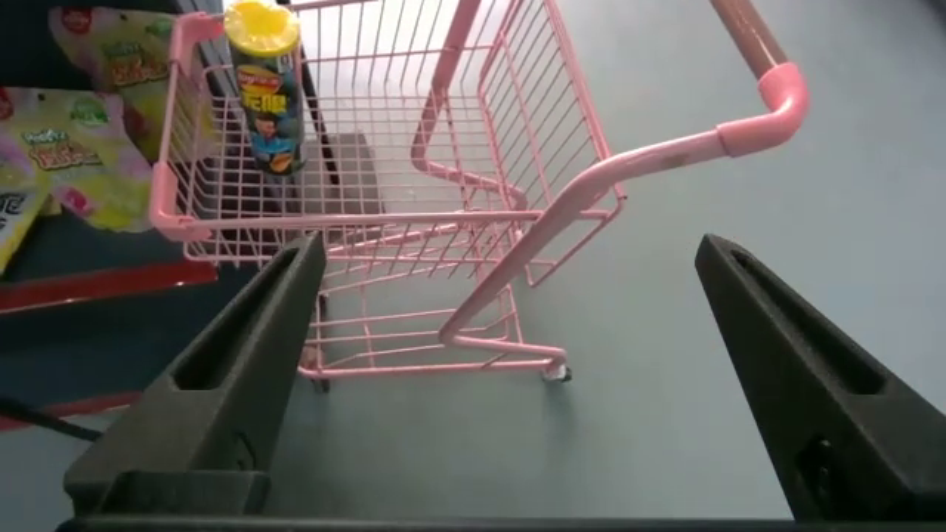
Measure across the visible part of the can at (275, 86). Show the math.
Physical size ≈ 6.1 cm
Endpoints: (238, 88), (299, 86)
Size in pixels = √((299 − 238)² + (88 − 86)²) = 61 px
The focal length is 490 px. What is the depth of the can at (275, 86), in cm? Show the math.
Distance from the camera = focal length × physical size / size in pixels = 490 × 6.1 / 61 = 49.0 cm
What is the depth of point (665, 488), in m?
1.136
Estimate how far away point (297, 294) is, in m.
0.095
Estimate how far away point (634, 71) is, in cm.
166.5
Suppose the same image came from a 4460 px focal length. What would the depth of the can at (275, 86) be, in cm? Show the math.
Distance from the camera = focal length × physical size / size in pixels = 4460 × 6.1 / 61 = 446.0 cm
